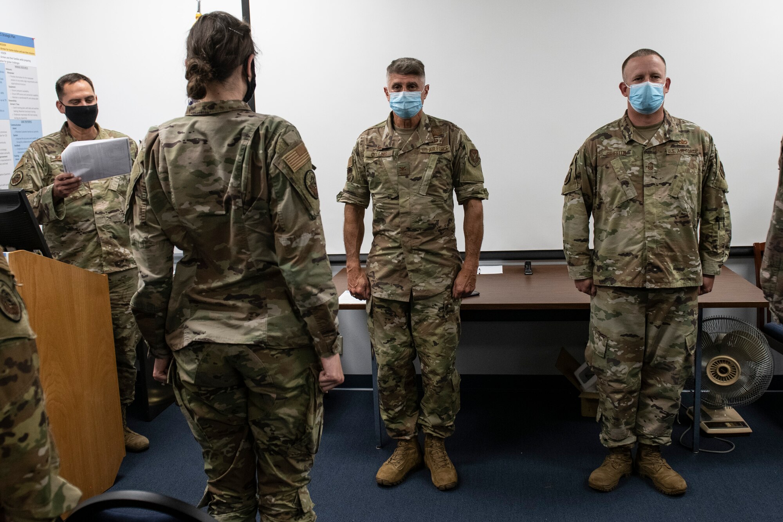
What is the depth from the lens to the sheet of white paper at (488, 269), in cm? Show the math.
Edge pixels: (477, 270), (502, 269)
Physical span parallel to the image plane ≈ 13.8 cm
Span in the image = sqrt((502 - 477)^2 + (270 - 269)^2) = 25 px
Focal length ≈ 600 px
Distance from the camera = focal length * physical span / span in the image = 600 * 13.8 / 25 = 331.2 cm
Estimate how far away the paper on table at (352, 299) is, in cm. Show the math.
Edge pixels: (338, 299), (365, 300)
Physical span parallel to the image plane ≈ 13.3 cm
Span in the image = sqrt((365 - 338)^2 + (300 - 299)^2) = 27 px
Distance from the camera = focal length * physical span / span in the image = 600 * 13.3 / 27 = 295.6 cm
